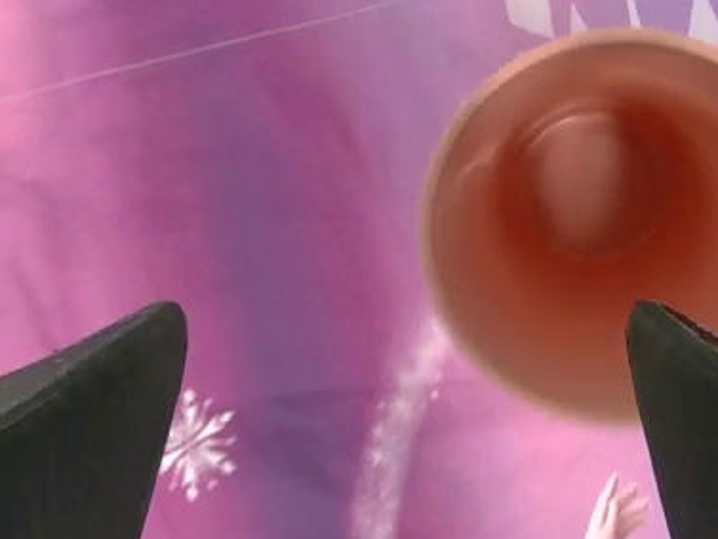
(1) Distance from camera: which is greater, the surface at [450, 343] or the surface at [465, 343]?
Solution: surface at [450, 343]
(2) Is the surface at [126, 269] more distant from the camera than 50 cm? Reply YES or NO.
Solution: NO
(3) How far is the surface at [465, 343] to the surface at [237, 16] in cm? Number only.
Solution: 19.0
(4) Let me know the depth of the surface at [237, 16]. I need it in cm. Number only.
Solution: 29.6
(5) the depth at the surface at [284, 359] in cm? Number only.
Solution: 31.7
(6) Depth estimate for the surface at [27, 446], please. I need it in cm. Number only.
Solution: 9.4
